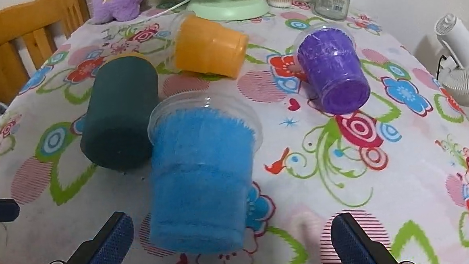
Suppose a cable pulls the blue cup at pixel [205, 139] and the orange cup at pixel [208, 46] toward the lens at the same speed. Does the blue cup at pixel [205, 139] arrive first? yes
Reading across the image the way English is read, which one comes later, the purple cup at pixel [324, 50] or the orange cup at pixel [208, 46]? the purple cup
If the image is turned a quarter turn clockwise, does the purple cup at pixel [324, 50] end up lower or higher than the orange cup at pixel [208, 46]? lower
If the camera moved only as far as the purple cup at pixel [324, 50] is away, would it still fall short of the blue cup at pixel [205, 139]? no
